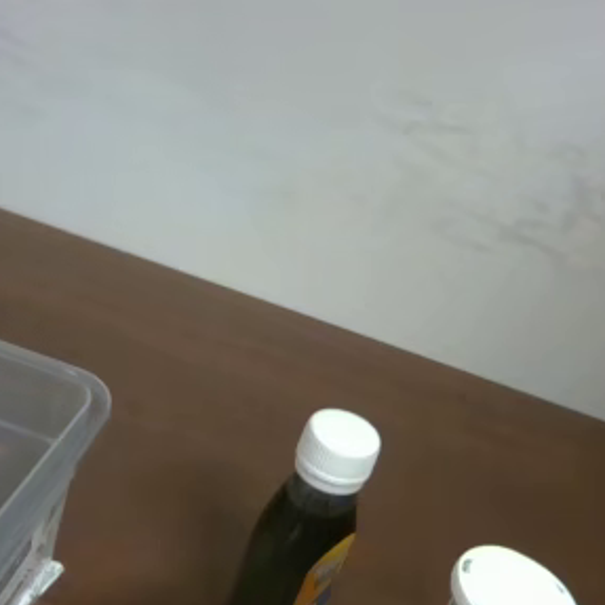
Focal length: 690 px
- Do you think the cap at <338, 443> is too wide for the gripper fingers if they open to 1 centimetre? True or false?
- True.
- In the image, should the cap at <338, 443> move up or down to reach the dark bottle?
- Down.
